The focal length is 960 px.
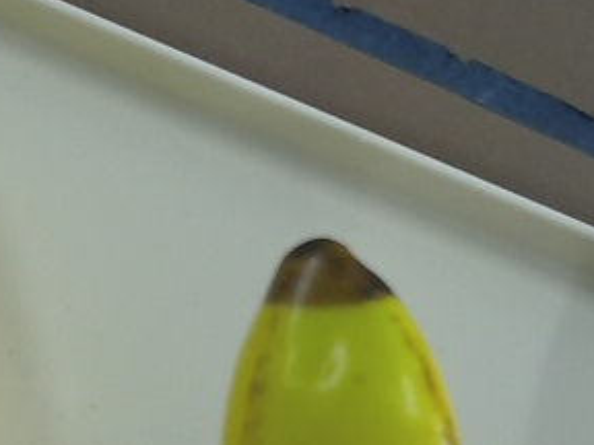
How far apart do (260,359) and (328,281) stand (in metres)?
0.01

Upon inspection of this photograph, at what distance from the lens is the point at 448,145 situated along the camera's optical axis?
0.23 metres

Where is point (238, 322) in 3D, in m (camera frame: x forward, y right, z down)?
(0.216, -0.013, 0.022)

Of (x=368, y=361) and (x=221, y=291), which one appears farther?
(x=221, y=291)

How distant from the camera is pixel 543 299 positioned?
0.22 meters

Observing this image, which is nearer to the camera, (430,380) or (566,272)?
(430,380)

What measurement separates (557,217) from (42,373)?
0.12 meters

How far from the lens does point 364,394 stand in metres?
0.12

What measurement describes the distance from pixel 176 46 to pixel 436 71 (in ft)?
0.20

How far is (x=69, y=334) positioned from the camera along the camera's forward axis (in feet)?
0.70

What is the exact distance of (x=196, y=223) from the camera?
21.9cm

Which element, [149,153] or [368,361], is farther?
[149,153]

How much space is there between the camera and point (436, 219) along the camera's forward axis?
22.1cm

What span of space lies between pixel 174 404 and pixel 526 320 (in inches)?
3.16

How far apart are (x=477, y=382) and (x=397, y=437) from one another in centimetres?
9.8

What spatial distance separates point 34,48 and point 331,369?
0.432ft

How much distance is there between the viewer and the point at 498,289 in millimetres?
220

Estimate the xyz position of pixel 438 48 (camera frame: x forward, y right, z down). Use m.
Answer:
(0.230, 0.034, -0.042)

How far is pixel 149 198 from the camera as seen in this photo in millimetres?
219

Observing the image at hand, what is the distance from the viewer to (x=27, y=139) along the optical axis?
22.0 cm

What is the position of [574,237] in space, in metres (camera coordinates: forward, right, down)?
(0.217, 0.062, 0.003)
